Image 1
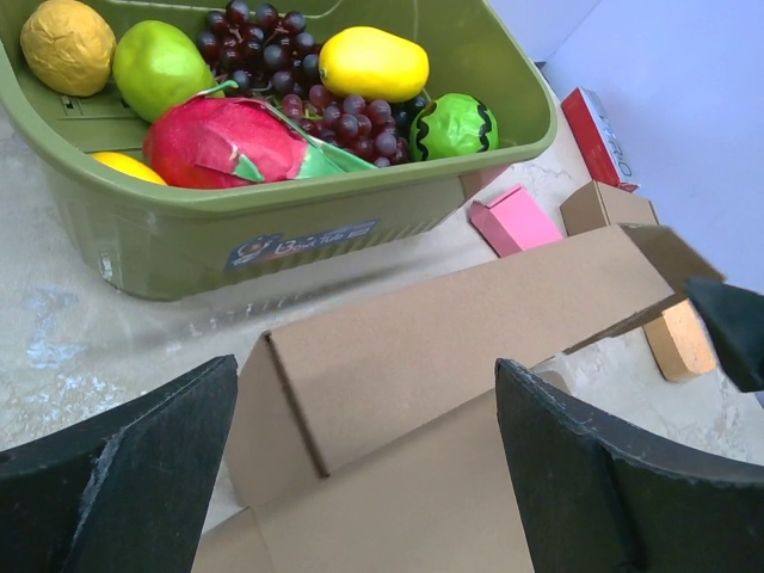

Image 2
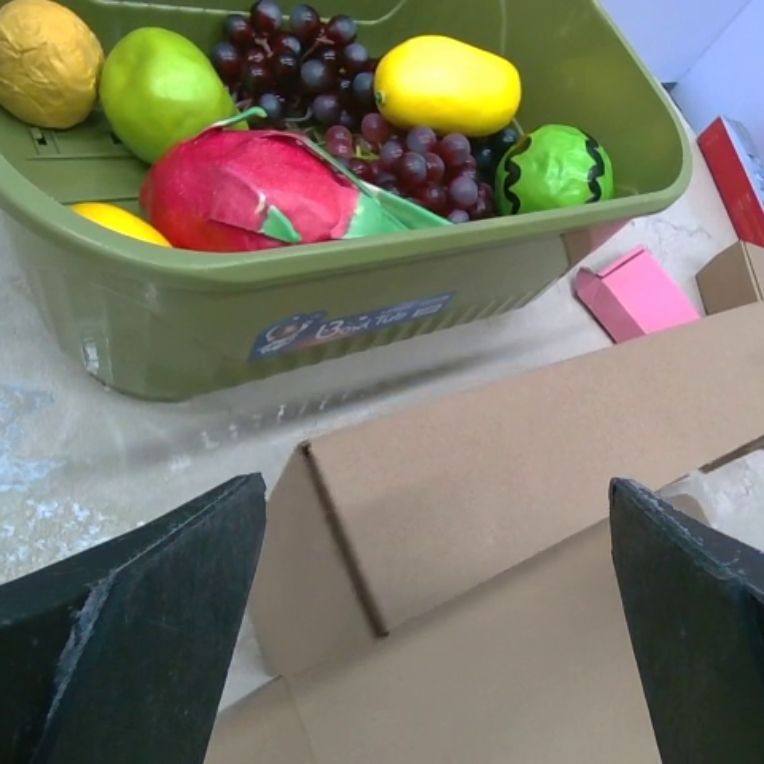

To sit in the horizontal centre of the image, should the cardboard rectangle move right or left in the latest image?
Left
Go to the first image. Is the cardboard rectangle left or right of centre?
Right
